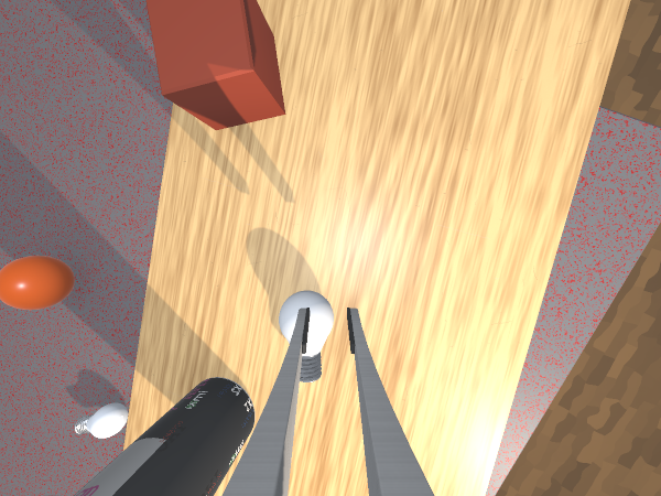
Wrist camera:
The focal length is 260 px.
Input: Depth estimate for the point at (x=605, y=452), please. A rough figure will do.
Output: About 96 centimeters
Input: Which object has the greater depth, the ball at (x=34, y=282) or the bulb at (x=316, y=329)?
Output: The ball
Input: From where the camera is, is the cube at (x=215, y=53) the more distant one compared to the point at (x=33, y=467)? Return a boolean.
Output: False
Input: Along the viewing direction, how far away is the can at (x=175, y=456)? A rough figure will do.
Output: About 13 centimeters
